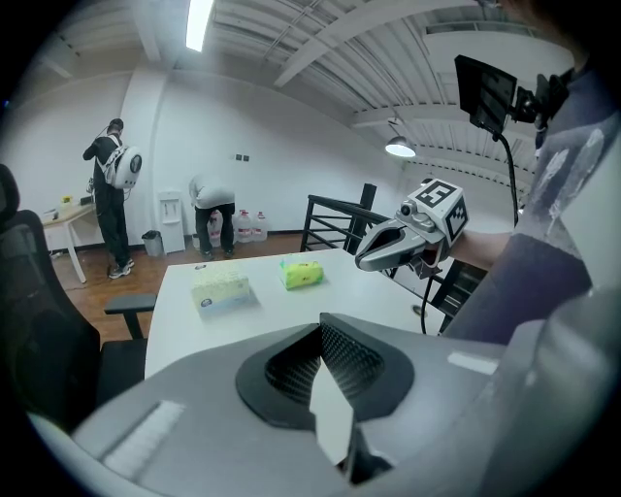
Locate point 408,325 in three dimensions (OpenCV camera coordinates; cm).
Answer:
(29.2, 24.0, 36.6)

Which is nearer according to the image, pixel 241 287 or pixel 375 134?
pixel 241 287

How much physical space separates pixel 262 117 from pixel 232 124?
19.69 inches

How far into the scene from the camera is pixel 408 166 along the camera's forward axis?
12.709ft

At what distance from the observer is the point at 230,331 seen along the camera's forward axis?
26.0 cm

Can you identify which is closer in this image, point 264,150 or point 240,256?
point 240,256

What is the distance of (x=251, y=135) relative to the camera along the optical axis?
6.247 feet

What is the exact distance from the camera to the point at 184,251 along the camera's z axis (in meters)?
1.604

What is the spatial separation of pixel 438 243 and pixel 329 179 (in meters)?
3.079

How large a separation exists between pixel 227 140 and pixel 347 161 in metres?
2.417

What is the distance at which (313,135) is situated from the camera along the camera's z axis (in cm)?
238.7

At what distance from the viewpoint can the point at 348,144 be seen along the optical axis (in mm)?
2807

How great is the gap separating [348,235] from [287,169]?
6.146 feet

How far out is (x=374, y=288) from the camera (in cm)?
52.5

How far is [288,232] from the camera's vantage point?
2.875 meters

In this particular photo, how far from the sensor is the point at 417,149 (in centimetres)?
302.7

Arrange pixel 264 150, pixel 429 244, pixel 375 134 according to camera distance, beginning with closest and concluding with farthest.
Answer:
1. pixel 429 244
2. pixel 264 150
3. pixel 375 134

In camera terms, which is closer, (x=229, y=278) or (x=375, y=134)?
(x=229, y=278)

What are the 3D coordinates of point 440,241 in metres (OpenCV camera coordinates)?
(0.175, -0.007, 0.163)

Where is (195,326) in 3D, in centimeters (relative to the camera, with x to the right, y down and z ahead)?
(-24.7, 17.0, 23.8)

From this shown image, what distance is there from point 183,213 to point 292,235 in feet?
6.456

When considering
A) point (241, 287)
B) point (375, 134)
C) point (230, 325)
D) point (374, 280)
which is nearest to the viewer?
point (230, 325)

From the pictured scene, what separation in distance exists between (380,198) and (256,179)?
338.8 centimetres
